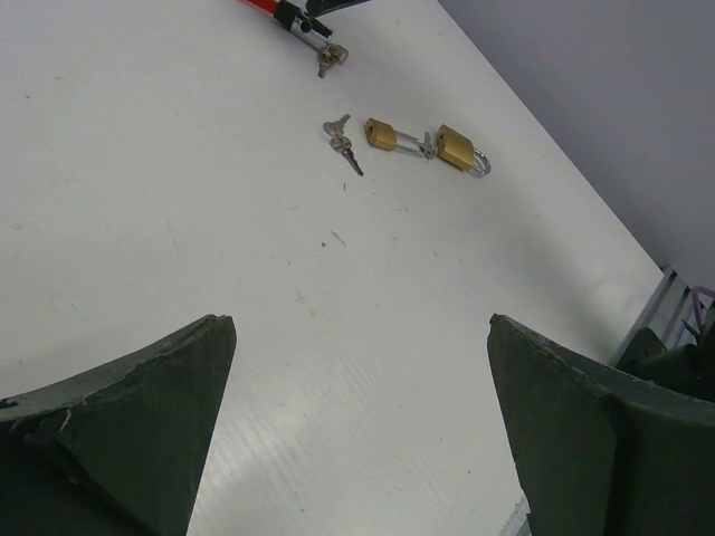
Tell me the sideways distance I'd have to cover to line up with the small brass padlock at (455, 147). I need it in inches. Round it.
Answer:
right: 4 inches
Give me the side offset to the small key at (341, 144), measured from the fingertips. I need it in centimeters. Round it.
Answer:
left: 2 centimeters
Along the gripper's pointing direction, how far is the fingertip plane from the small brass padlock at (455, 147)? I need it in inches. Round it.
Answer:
~13 inches
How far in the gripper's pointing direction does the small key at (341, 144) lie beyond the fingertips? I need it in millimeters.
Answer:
~261 millimeters
